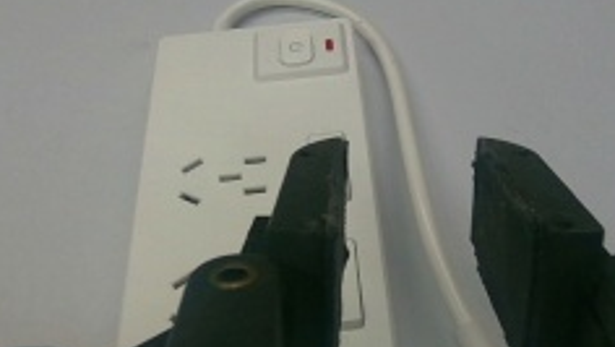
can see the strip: Yes.
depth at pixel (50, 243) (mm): 231
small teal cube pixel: Not found.
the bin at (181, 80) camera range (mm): No bin in view.
